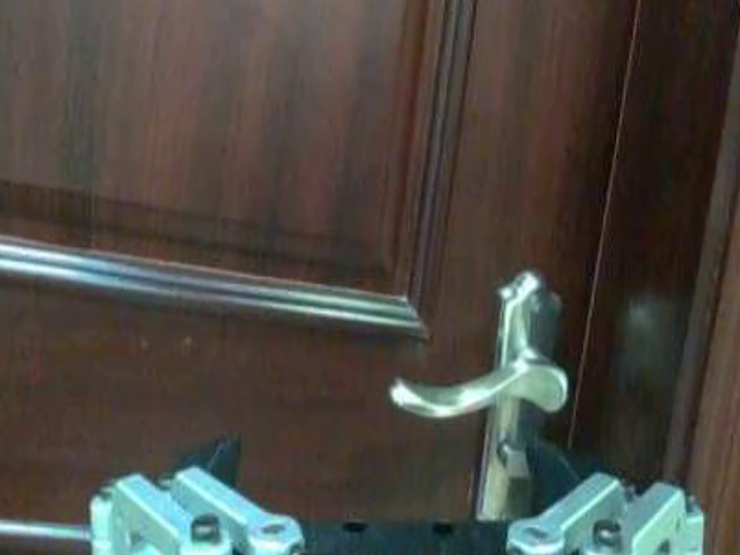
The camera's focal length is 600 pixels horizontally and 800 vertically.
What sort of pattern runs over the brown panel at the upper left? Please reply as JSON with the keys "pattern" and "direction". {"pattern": "wood grain", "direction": "roughly vertical"}
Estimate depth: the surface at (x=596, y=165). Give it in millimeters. The z-distance from the camera to the surface at (x=596, y=165) is 418 millimeters.
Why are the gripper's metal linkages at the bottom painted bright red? They aren't red; they're pale silver.
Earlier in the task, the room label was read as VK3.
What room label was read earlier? VK3
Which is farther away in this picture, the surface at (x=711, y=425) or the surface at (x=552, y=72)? Checking the surface at (x=711, y=425) against the surface at (x=552, y=72), the farther from the camera turns out to be the surface at (x=552, y=72).
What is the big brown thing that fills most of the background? A wooden door
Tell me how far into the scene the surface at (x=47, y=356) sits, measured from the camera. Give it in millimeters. The depth of the surface at (x=47, y=356) is 373 millimeters.
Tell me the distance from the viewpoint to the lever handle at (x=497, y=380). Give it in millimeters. The lever handle at (x=497, y=380) appears at a camera distance of 381 millimeters.
